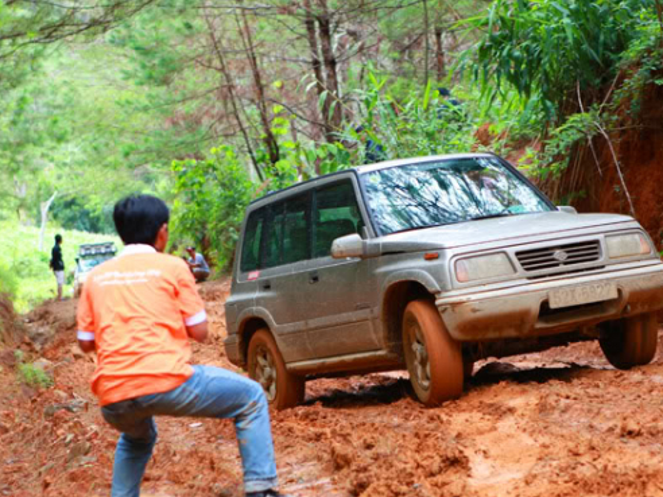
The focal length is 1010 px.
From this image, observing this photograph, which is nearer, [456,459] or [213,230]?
[456,459]

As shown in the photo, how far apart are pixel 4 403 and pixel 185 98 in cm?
1615

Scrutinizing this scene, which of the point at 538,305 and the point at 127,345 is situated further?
the point at 538,305

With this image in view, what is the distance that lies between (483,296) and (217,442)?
2.43 metres

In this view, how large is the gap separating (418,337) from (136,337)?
2985 mm

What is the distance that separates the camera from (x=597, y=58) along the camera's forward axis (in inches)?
414

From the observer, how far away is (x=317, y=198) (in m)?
8.65

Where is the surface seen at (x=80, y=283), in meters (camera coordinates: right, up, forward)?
(-7.98, -1.12, 32.42)

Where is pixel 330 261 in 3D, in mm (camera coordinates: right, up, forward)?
(-5, -110, 8268)

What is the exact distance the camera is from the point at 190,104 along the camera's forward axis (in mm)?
28615

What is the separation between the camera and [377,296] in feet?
25.1

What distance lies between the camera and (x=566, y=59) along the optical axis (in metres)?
10.8

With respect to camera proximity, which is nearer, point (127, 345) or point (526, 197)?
point (127, 345)

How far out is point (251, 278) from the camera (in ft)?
31.2

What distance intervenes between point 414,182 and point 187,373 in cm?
380

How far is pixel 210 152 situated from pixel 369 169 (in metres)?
19.0

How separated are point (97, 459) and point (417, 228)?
9.48ft

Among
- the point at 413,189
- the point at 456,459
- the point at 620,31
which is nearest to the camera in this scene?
the point at 456,459

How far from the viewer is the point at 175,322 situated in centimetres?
480

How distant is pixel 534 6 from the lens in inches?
424

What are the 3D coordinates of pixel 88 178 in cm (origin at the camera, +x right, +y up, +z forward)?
(-1299, 374, 5460)

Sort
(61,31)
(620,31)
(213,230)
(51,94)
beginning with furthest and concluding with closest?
1. (51,94)
2. (213,230)
3. (61,31)
4. (620,31)

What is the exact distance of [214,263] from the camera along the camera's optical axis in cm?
3070
